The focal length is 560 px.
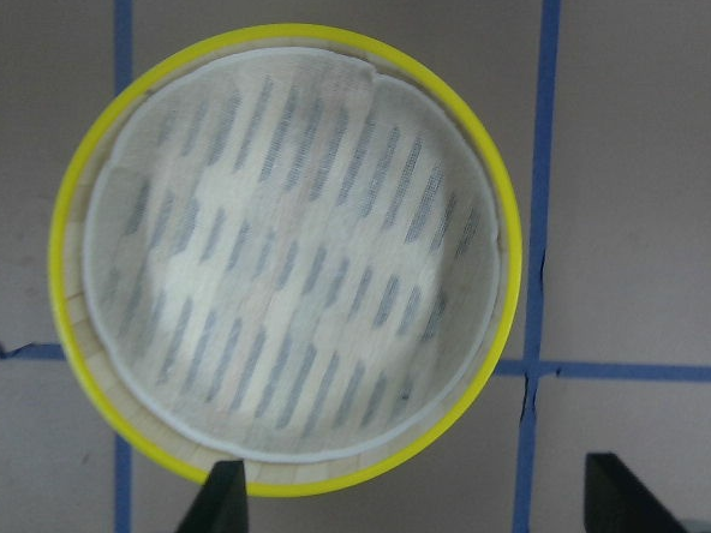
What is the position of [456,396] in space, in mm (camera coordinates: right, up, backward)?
(51, -65, -275)

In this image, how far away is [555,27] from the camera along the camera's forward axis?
301mm

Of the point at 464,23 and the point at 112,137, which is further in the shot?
the point at 464,23

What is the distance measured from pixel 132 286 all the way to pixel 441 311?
16.0cm

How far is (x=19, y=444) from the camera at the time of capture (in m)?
0.333

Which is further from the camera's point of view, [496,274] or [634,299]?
[634,299]

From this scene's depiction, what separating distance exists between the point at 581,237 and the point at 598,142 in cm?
5.4

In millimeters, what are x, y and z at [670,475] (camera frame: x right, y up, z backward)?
(189, -126, -327)

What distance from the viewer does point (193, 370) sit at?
0.975 ft

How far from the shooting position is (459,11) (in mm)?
301

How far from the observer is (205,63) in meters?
0.267

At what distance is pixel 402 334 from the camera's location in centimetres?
29.5

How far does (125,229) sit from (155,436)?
0.105 m

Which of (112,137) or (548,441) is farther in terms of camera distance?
(548,441)

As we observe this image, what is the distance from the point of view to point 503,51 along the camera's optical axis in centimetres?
30.3

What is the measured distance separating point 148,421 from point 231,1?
0.745ft

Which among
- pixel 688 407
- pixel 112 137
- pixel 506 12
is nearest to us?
pixel 112 137

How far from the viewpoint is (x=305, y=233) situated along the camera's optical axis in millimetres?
291

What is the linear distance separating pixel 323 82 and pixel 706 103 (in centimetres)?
21.6

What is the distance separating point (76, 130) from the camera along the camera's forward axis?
313 mm

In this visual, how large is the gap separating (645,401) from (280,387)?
0.700 ft

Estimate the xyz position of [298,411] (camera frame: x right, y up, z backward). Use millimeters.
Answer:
(-30, -78, -300)

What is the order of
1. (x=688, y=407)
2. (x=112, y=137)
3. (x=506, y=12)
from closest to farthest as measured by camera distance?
(x=112, y=137) < (x=506, y=12) < (x=688, y=407)
